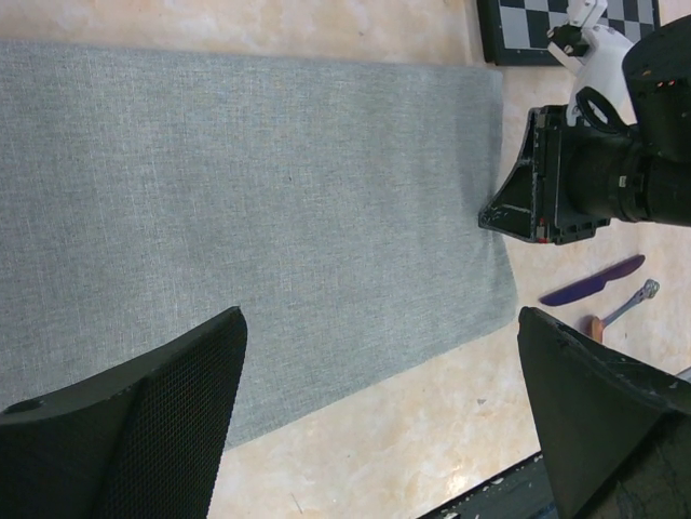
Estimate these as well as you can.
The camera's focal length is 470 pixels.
**Question:** Which horizontal direction, as seen in the wrist camera image, should the grey-green cloth at pixel (160, 188) be moved so it's aligned with the gripper?
**Answer:** right

**Question:** Which way does the knife at pixel (585, 287) need to move, left or right, to be horizontally centred in the photo?
**Answer:** left

**Question:** If a person carried the grey-green cloth at pixel (160, 188) to the knife at pixel (585, 287), would they be moving it farther from the camera or closer to the camera?
**Answer:** farther

**Question:** Compared to the grey-green cloth at pixel (160, 188), is the knife at pixel (585, 287) down or up on screen?
**Answer:** down

